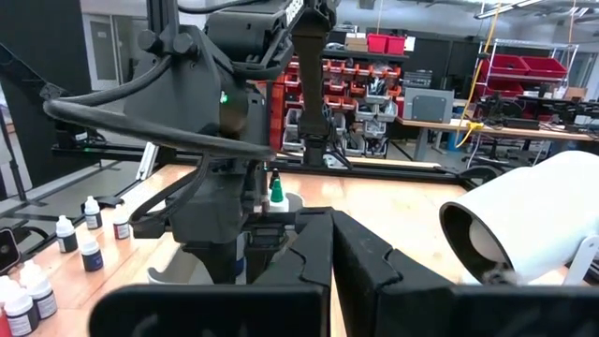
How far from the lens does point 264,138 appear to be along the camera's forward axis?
287 mm

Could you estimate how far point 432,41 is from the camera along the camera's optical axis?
384.5cm

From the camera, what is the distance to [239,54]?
255mm

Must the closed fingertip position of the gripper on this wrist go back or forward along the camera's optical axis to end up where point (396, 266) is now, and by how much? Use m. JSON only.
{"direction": "back", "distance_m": 0.043}

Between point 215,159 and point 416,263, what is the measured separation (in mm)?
206

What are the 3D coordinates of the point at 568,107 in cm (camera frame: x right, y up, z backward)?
(280.3, 65.5, -315.6)

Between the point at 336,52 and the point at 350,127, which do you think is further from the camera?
the point at 350,127

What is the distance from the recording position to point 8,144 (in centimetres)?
205.2

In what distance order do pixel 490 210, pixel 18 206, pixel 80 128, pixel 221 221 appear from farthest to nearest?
pixel 18 206
pixel 80 128
pixel 490 210
pixel 221 221

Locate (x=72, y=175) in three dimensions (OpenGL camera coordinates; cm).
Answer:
(-196.8, -5.0, -259.5)

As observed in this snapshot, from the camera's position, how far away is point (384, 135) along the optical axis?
2279 mm

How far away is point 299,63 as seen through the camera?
545 mm

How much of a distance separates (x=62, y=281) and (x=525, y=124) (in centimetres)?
292.0

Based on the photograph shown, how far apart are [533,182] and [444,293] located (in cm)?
34.4

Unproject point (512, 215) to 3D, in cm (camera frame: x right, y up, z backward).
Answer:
(20.1, -4.4, -28.7)

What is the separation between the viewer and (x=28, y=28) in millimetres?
2156

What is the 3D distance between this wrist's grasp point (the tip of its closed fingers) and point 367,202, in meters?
0.511

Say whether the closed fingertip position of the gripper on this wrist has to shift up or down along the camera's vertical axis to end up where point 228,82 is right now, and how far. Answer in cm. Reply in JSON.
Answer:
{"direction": "up", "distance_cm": 8.1}

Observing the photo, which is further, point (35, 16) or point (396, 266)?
point (35, 16)

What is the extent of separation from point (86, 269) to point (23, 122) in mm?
2538

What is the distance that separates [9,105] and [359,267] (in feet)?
9.373

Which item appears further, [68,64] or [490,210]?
[68,64]

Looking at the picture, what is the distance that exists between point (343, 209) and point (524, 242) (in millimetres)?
317

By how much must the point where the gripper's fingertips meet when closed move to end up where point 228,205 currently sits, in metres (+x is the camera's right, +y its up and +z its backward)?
(-0.060, -0.006, -0.098)

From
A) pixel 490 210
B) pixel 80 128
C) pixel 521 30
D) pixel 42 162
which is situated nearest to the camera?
pixel 490 210

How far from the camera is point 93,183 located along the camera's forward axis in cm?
251.3

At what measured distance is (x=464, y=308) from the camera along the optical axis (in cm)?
3.6
